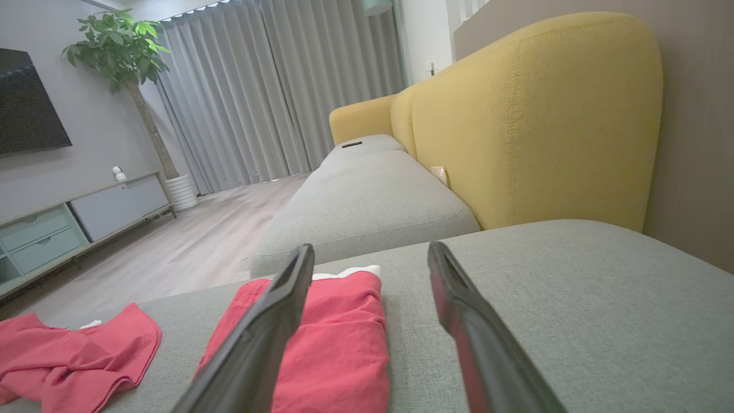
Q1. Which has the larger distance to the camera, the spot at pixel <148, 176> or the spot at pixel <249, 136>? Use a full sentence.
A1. Out of the spot at pixel <148, 176> and the spot at pixel <249, 136>, the one further from the camera is the spot at pixel <249, 136>.

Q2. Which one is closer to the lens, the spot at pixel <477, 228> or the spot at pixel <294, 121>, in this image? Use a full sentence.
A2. For the spot at pixel <477, 228> versus the spot at pixel <294, 121>, closer to the camera is the spot at pixel <477, 228>.

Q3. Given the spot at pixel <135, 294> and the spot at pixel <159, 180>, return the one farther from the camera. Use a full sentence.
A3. Of the two, the spot at pixel <135, 294> and the spot at pixel <159, 180>, the farther is the spot at pixel <159, 180>.

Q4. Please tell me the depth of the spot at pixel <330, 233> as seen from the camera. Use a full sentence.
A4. The image puts the spot at pixel <330, 233> at a depth of 67 cm.

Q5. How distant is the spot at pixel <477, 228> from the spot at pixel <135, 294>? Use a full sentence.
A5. The spot at pixel <135, 294> and the spot at pixel <477, 228> sit about 165 cm from each other.

